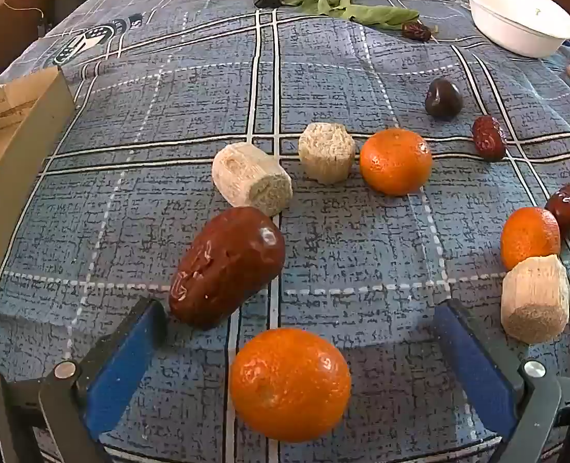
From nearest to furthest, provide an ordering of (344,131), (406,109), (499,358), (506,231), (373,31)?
(499,358), (506,231), (344,131), (406,109), (373,31)

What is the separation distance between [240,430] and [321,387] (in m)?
0.039

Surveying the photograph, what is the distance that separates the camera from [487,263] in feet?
0.392

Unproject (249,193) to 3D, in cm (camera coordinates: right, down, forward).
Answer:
(-1.3, -1.5, 12.1)

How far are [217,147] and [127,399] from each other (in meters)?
0.129

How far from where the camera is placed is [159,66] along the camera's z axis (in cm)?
20.7

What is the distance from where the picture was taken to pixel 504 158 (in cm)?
15.3

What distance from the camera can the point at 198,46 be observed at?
22.5 centimetres

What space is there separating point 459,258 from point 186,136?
6.08 inches

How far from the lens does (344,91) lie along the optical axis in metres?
0.184

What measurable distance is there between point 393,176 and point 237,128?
0.296ft

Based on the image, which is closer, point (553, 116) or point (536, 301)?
point (536, 301)

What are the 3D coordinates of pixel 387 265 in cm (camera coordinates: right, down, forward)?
(4.1, 1.4, 12.3)

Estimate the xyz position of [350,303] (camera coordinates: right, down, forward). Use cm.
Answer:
(2.4, 2.7, 11.6)

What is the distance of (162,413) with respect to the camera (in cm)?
9.4

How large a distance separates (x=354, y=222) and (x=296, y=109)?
82 mm

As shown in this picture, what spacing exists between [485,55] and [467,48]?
0.022 m

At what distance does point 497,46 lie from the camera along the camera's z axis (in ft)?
0.788

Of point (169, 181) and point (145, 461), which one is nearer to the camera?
point (145, 461)

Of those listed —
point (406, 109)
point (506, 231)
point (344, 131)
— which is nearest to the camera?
point (506, 231)

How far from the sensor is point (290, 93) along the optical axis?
0.184 metres

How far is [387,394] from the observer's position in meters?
0.096

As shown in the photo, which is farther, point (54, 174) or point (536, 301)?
point (54, 174)
